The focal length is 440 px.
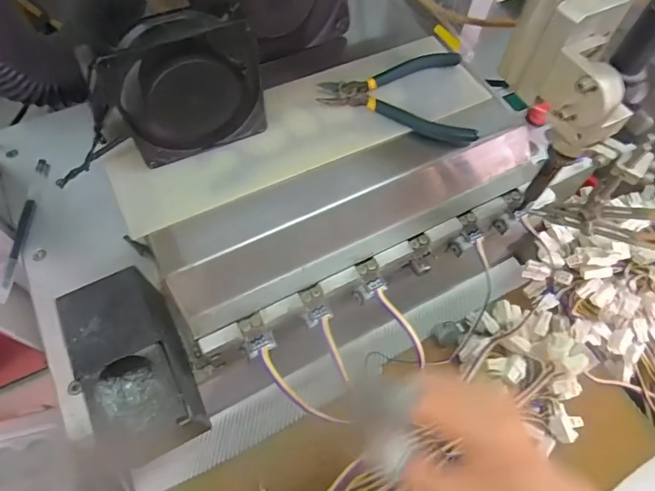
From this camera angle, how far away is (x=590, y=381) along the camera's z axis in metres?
0.437

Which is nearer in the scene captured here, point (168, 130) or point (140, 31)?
point (140, 31)

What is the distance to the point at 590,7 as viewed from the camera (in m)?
0.222

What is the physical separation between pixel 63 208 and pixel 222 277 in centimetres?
15.6

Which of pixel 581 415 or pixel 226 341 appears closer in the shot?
pixel 226 341

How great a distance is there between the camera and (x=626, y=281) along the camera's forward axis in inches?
16.58

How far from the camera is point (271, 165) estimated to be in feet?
1.064

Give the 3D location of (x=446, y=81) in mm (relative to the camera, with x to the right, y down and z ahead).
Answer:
(100, -138, 373)

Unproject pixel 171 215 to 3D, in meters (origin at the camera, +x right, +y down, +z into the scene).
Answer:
(-0.105, -0.020, 0.295)

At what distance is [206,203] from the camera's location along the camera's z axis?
0.999ft

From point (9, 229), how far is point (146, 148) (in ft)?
0.605

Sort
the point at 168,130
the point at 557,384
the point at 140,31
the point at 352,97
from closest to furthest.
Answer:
the point at 140,31, the point at 168,130, the point at 352,97, the point at 557,384

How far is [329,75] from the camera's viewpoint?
359 mm

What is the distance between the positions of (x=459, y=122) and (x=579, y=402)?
295 millimetres

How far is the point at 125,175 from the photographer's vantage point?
30.6 centimetres

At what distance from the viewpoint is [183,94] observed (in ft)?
0.938

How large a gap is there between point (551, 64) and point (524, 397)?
0.293 metres

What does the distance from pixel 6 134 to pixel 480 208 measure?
0.461 metres

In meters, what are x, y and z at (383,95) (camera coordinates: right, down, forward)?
(0.045, -0.120, 0.352)

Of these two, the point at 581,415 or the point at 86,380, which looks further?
the point at 581,415

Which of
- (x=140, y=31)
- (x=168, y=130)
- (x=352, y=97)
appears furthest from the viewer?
(x=352, y=97)

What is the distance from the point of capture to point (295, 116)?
0.342 metres

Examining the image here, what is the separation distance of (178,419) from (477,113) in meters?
0.314
